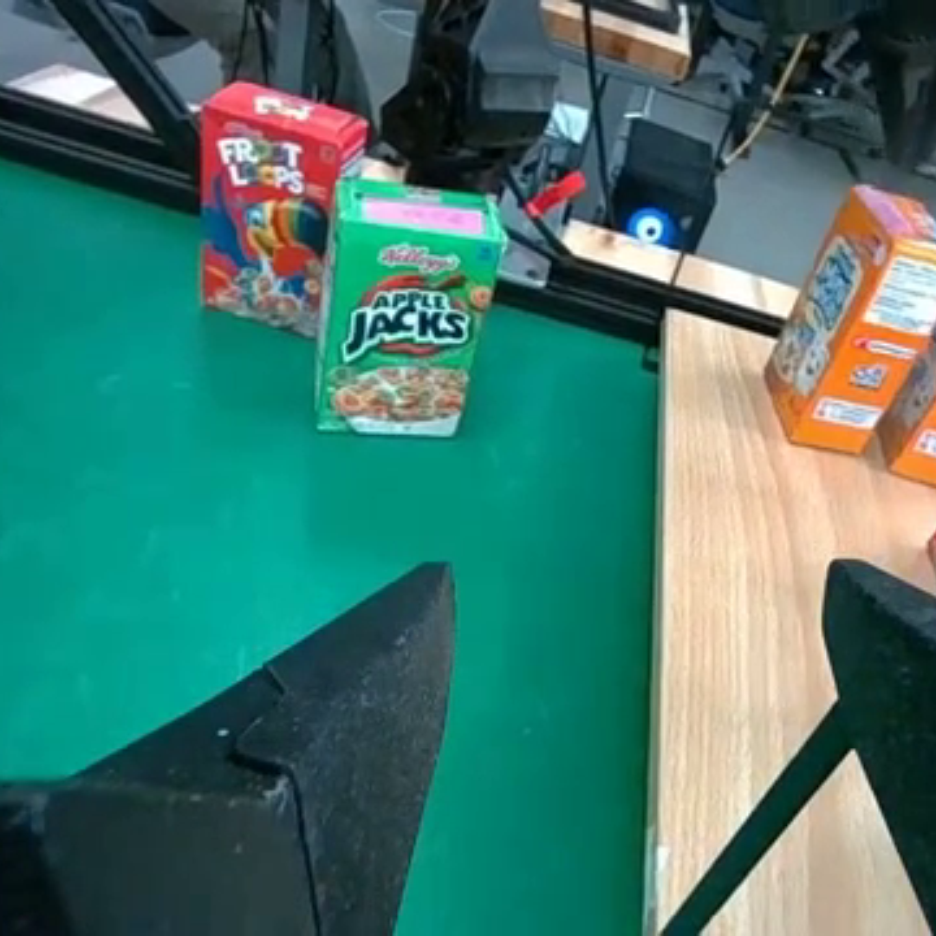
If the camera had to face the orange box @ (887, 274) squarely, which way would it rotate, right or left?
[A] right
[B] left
[A] right
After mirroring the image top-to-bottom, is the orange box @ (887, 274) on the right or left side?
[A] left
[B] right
[B] right
